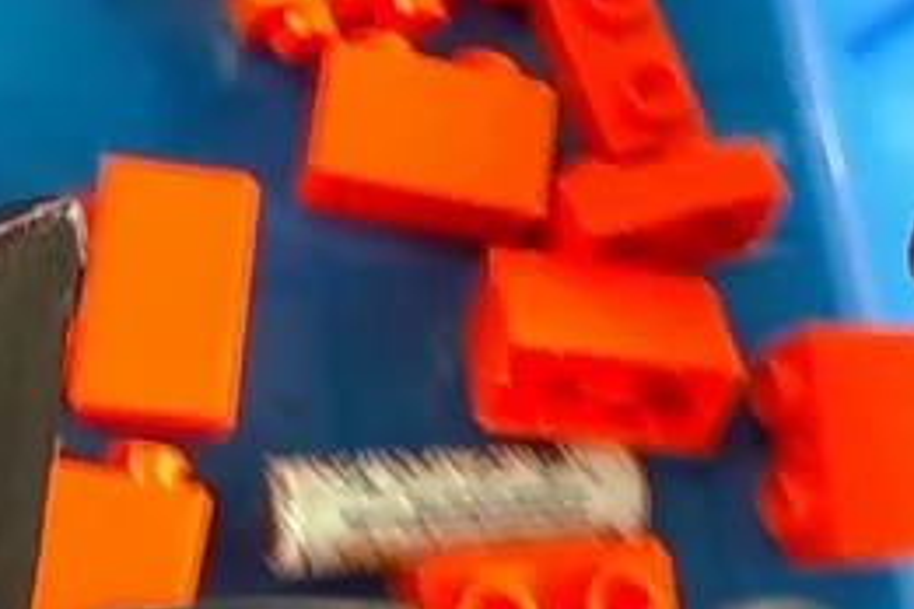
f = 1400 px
Prompt: Confirm or deny: the battery @ [348, 516] is wider than 30 millimeters.
Options: No | Yes
Response: No

Prompt: The battery @ [348, 516] — how long is it?
Options: 10 millimeters | 4 millimeters | 20 millimeters | 44 millimeters
Response: 44 millimeters

Prompt: What's the as-the-crow-flies distance from the orange brick @ [155, 358] to the battery @ [348, 516]?
Options: 113 millimeters | 27 millimeters | 56 millimeters
Response: 27 millimeters

